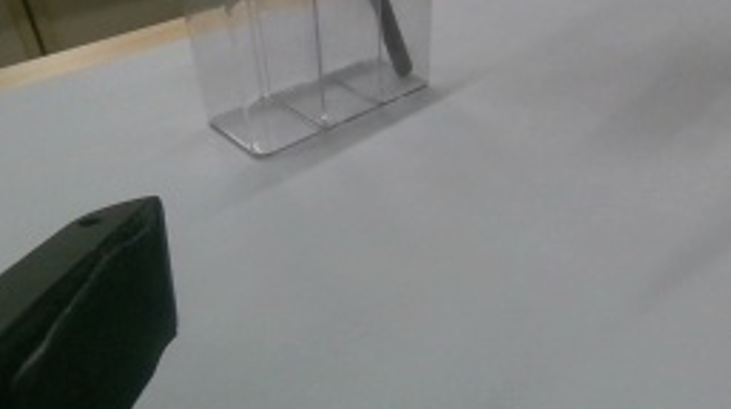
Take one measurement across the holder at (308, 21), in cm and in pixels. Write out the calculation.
Physical span ~ 13.0 cm
Edges: (194, 51), (429, 7)
Span in pixels = sqrt((429 - 194)**2 + (51 - 7)**2) = 239 px
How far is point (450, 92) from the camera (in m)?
0.379
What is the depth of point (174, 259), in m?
0.257
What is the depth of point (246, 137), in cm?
31.4
